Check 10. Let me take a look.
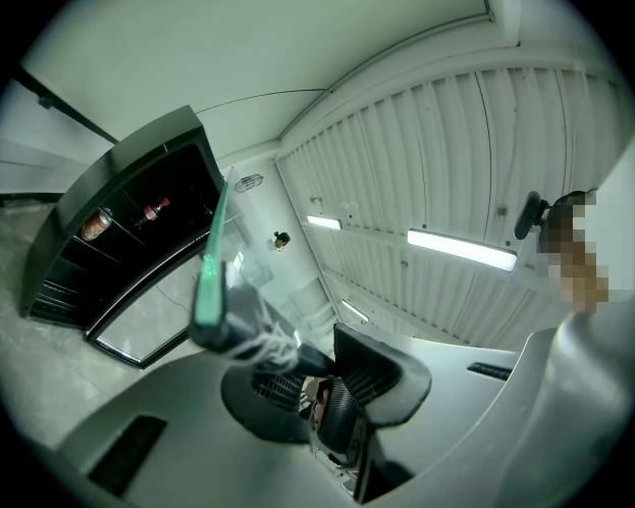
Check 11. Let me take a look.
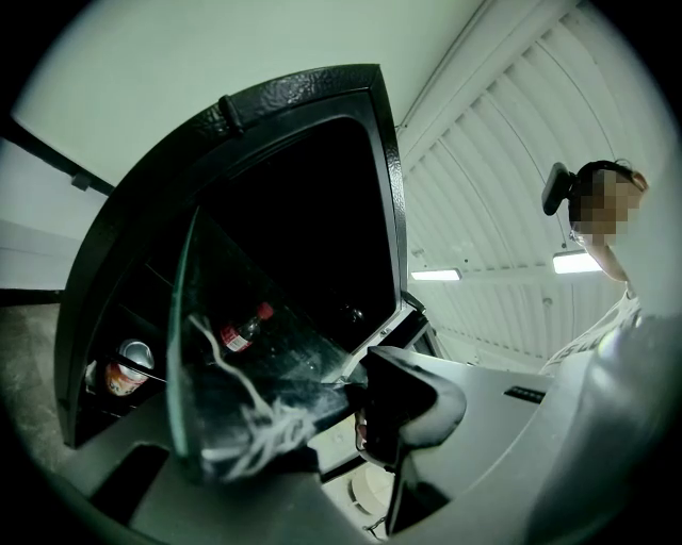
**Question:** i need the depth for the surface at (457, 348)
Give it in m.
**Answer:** about 3.58 m

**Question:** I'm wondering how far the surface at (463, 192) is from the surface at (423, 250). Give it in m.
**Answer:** about 1.42 m

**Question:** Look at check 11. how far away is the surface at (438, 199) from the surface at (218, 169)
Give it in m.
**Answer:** about 2.46 m

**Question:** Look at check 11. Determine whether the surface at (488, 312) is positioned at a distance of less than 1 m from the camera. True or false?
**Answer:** false

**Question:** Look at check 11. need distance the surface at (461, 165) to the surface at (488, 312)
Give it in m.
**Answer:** about 2.39 m

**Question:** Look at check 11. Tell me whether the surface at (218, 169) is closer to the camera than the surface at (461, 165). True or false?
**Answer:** true

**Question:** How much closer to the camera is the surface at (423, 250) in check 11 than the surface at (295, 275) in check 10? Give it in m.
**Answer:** 1.98 m

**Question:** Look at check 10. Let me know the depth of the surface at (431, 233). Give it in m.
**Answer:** about 1.42 m

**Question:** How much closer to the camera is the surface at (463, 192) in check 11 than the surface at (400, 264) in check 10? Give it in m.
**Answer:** 0.92 m

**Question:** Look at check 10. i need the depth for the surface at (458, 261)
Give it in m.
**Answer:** about 1.52 m

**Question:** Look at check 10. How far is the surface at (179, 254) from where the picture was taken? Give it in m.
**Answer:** about 0.46 m

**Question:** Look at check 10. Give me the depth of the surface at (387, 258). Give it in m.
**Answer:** about 2.60 m

